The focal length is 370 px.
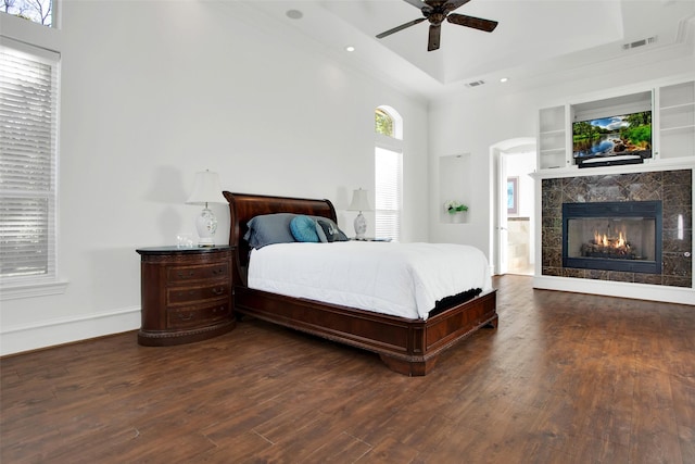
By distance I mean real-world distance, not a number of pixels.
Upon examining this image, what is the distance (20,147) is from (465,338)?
12.2ft

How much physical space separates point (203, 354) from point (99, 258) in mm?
1310

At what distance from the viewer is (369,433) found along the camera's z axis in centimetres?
171

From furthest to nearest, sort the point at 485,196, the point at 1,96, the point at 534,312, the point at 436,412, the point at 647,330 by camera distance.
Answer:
the point at 485,196 > the point at 534,312 > the point at 647,330 > the point at 1,96 > the point at 436,412

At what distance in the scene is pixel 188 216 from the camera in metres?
3.72

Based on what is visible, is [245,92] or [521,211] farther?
[521,211]

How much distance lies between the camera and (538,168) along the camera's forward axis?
5.83 metres

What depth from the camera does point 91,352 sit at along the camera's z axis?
278cm

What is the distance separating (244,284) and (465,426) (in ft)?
8.40

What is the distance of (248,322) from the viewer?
3713 millimetres

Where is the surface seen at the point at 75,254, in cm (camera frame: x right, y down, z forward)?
(-222, 19, 301)

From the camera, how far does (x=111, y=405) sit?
1.96 m

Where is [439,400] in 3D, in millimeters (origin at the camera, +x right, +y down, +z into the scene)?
(504, 925, 2025)

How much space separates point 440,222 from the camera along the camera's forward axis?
7.40 metres

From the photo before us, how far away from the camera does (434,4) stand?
336cm

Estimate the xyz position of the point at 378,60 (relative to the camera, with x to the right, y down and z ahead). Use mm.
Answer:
(468, -2593, 5570)

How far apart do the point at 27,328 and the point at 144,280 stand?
858 millimetres

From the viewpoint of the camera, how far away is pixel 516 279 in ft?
21.6

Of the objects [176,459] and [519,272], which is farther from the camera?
[519,272]

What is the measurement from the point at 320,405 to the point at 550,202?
200 inches

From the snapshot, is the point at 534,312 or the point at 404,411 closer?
the point at 404,411

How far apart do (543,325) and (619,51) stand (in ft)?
13.9

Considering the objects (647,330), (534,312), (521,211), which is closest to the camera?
(647,330)
